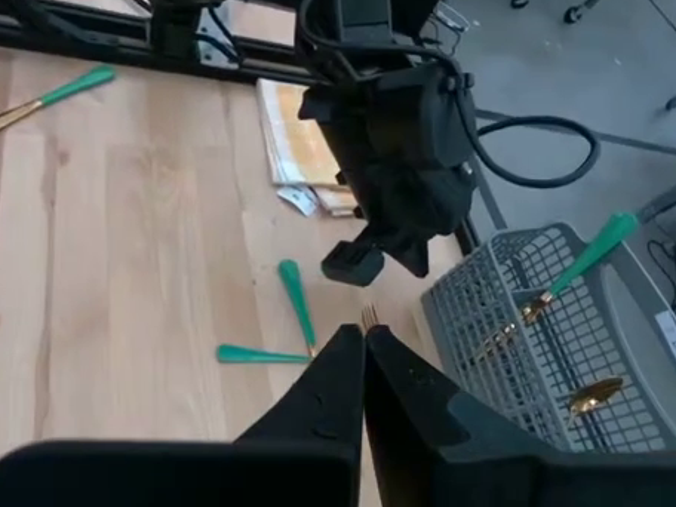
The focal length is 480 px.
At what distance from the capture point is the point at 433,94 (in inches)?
13.48

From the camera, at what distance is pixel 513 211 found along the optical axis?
217.6 cm

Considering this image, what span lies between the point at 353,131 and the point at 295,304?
0.652 feet

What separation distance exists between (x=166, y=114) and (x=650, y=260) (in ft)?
8.54

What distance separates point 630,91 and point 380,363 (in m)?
4.04

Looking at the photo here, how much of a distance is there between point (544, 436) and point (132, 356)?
37.2 cm

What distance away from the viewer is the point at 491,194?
2.18 meters

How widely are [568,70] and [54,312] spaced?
3484 mm

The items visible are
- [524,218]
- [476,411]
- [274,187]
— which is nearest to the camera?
[476,411]

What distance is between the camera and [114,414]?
15.23 inches

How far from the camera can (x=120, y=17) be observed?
1.932 feet

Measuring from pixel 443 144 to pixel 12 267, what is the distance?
0.38 m

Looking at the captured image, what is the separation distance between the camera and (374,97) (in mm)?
371

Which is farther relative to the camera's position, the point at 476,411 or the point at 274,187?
the point at 274,187

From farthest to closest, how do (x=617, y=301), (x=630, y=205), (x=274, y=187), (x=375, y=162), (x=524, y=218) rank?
(x=630, y=205) → (x=524, y=218) → (x=274, y=187) → (x=617, y=301) → (x=375, y=162)

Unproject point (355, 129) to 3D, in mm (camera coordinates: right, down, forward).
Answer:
(14, -103, 402)

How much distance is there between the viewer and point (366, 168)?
0.42 metres

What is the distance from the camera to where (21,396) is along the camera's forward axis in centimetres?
36.6

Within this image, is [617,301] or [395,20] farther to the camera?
[395,20]

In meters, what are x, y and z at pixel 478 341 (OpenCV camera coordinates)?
(0.143, 0.091, 0.496)

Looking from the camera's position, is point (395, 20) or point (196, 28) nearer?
point (196, 28)

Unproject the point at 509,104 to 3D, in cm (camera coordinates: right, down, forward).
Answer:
(92.0, -80.3, 262.6)

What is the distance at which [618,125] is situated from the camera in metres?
3.06
